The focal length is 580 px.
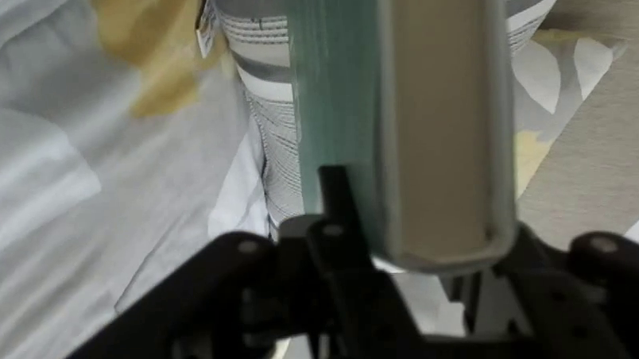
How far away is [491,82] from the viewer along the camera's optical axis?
0.109 m

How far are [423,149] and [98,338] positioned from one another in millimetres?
66

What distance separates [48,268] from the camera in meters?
0.326

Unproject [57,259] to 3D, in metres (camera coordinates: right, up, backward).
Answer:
(-0.153, -0.047, -0.332)

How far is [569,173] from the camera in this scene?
1.072 metres

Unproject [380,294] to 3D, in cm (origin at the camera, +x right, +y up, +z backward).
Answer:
(1.0, -1.9, -9.9)

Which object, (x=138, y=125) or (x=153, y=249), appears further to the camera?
(x=153, y=249)

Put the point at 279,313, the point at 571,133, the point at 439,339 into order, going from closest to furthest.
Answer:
the point at 439,339, the point at 279,313, the point at 571,133

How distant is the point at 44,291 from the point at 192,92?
166mm

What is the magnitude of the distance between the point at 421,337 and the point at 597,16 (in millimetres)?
838

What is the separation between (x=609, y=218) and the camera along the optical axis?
3.852ft

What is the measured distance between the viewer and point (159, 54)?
343mm

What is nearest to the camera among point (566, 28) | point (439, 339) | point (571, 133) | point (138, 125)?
point (439, 339)

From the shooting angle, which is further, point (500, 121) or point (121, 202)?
point (121, 202)

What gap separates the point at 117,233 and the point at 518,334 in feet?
1.107

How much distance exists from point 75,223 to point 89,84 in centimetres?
8.9

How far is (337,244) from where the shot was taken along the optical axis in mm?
123

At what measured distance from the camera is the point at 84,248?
0.357 metres

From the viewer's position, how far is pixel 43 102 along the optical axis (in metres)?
0.265

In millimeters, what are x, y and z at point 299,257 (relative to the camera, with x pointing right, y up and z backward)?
(-5, -17, -126)

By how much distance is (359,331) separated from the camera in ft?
0.297

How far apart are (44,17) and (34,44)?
0.041 feet

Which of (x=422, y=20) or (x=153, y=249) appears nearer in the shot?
(x=422, y=20)
